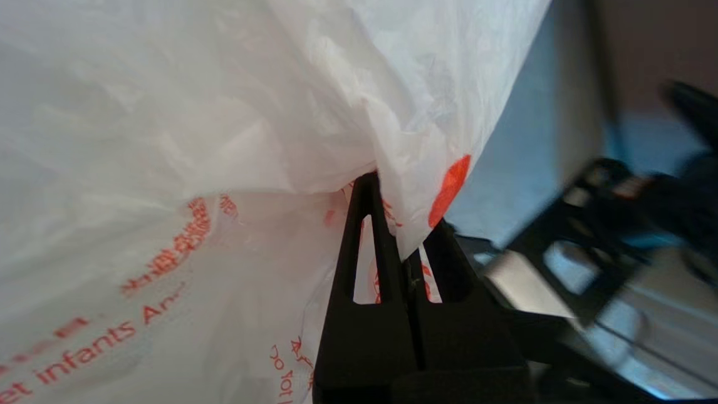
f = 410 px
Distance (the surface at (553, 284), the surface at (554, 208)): 9.3 cm
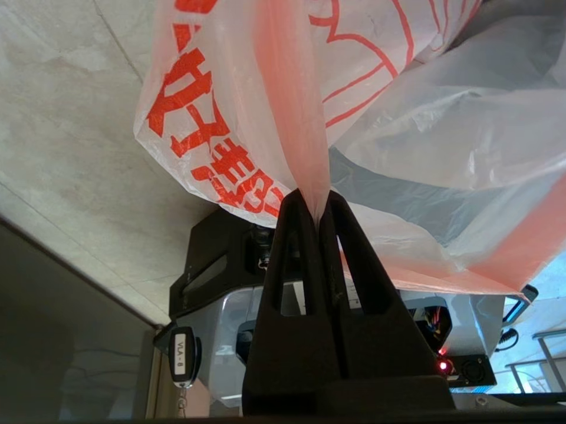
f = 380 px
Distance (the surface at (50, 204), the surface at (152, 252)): 20.9 cm
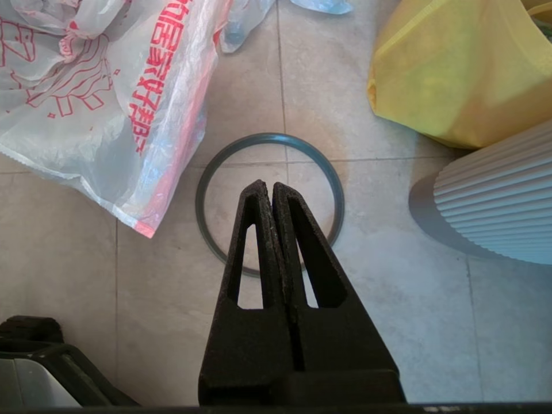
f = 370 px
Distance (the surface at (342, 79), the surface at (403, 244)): 31.1 cm
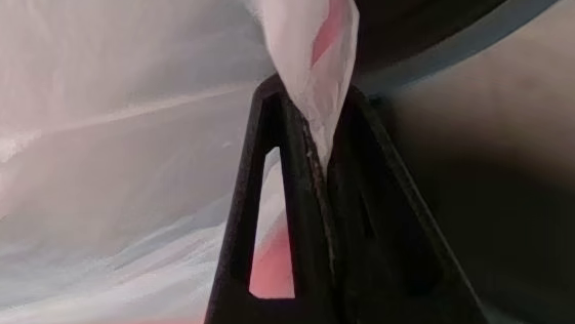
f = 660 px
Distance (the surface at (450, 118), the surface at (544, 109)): 7.2 cm
